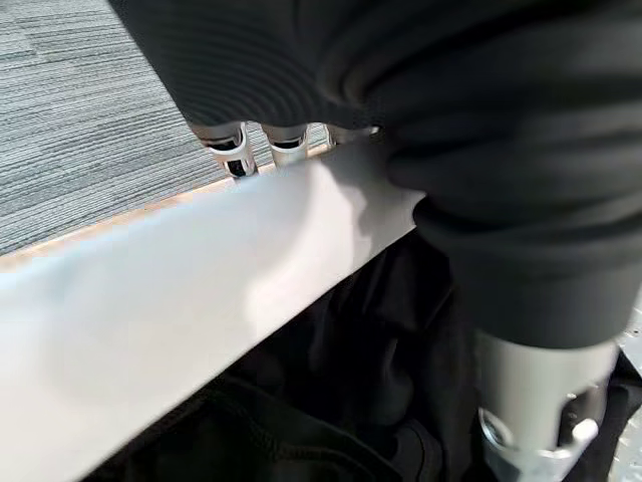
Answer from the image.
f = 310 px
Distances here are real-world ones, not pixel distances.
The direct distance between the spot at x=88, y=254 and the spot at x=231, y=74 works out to 1.7 in.
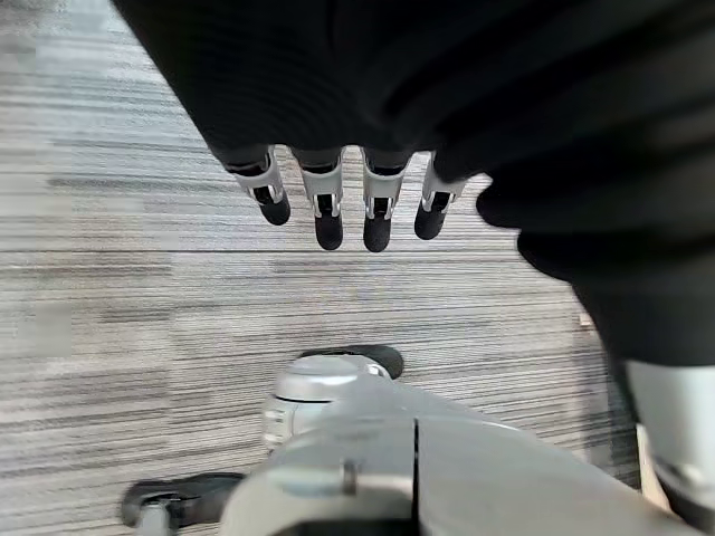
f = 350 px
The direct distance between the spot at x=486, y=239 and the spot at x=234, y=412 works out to 20.8 in.
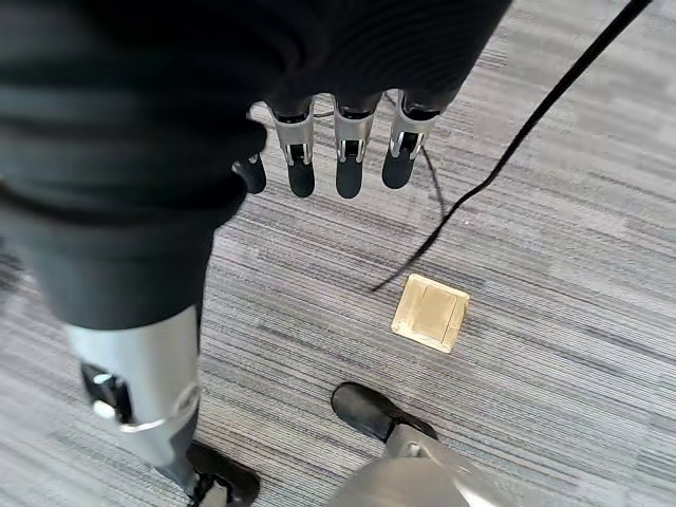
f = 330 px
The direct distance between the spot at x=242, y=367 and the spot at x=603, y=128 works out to 30.9 in.
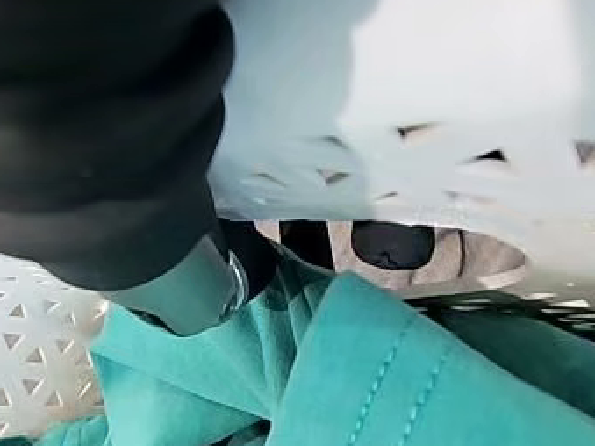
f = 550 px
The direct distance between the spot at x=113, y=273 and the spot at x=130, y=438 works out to 3.0 in.
